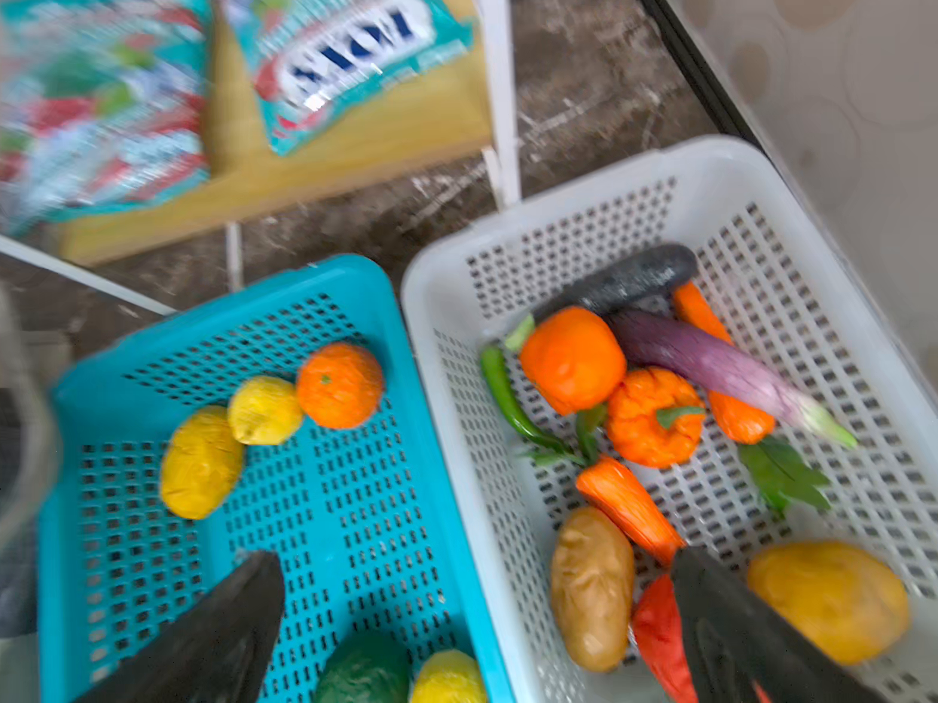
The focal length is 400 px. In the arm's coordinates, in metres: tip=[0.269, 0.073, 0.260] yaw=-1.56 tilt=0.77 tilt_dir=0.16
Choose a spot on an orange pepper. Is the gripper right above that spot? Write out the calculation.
Orange pepper: pixel (572, 358)
Where the gripper would land: (516, 501)
Gap right in the picture ≈ 0.043 m
Gap up in the picture ≈ 0.091 m
Picture right, in the arm's axes = (cos(yaw), sin(yaw)) = (cos(-1.56), sin(-1.56)) = (0.011, -1.000)
Picture up, in the arm's axes = (-sin(yaw), cos(yaw)) = (1.000, 0.011)
Move = gap right · picture right + gap up · picture up = 0.043 · (0.011, -1.000) + 0.091 · (1.000, 0.011) = (0.091, -0.042) m
Target = tip + move = (0.269, 0.073) + (0.091, -0.042) = (0.360, 0.031) m
Length of the move = √(0.091² + (-0.042)²) = 0.100 m
Lined up (within 0.02 m)? 0.100 ≥ 0.02, so no
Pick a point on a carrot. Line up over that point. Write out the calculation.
Carrot: pixel (629, 507)
Where the gripper would land: (516, 501)
Gap right in the picture ≈ 0.080 m
Gap up in the picture ≈ -0.005 m
Picture right, in the arm's axes = (cos(yaw), sin(yaw)) = (cos(-1.56), sin(-1.56)) = (0.011, -1.000)
Picture up, in the arm's axes = (-sin(yaw), cos(yaw)) = (1.000, 0.011)
Move = gap right · picture right + gap up · picture up = 0.080 · (0.011, -1.000) + (-0.005) · (1.000, 0.011) = (-0.004, -0.080) m
Target = tip + move = (0.269, 0.073) + (-0.004, -0.080) = (0.265, -0.007) m
Length of the move = √((-0.004)² + (-0.080)²) = 0.080 m
Already lined up (within 0.02 m)? 0.080 ≥ 0.02, so no
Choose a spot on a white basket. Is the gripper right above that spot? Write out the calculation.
White basket: pixel (595, 205)
Where the gripper would land: (516, 501)
Gap right in the picture ≈ 0.065 m
Gap up in the picture ≈ 0.189 m
Picture right, in the arm's axes = (cos(yaw), sin(yaw)) = (cos(-1.56), sin(-1.56)) = (0.011, -1.000)
Picture up, in the arm's axes = (-sin(yaw), cos(yaw)) = (1.000, 0.011)
Move = gap right · picture right + gap up · picture up = 0.065 · (0.011, -1.000) + 0.189 · (1.000, 0.011) = (0.190, -0.063) m
Target = tip + move = (0.269, 0.073) + (0.190, -0.063) = (0.459, 0.010) m
Length of the move = √(0.190² + (-0.063)²) = 0.200 m
Lined up (within 0.02 m)? 0.200 ≥ 0.02, so no
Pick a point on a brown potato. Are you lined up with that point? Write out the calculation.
Brown potato: pixel (591, 582)
Where the gripper would land: (516, 501)
Gap right in the picture ≈ 0.047 m
Gap up in the picture ≈ -0.044 m
Picture right, in the arm's axes = (cos(yaw), sin(yaw)) = (cos(-1.56), sin(-1.56)) = (0.011, -1.000)
Picture up, in the arm's axes = (-sin(yaw), cos(yaw)) = (1.000, 0.011)
Move = gap right · picture right + gap up · picture up = 0.047 · (0.011, -1.000) + (-0.044) · (1.000, 0.011) = (-0.043, -0.047) m
Target = tip + move = (0.269, 0.073) + (-0.043, -0.047) = (0.226, 0.026) m
Length of the move = √((-0.043)² + (-0.047)²) = 0.064 m
Lined up (within 0.02 m)? 0.064 ≥ 0.02, so no
